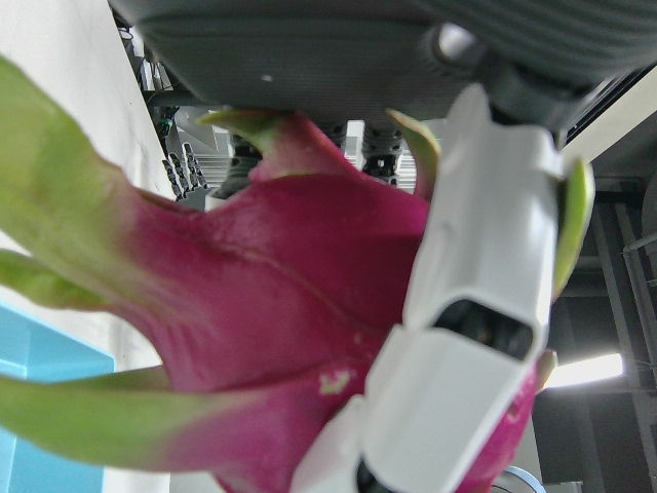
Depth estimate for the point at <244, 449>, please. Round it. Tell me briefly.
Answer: The point at <244, 449> has a depth from the camera of 4 inches.
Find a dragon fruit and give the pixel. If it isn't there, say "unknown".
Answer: <257, 309>
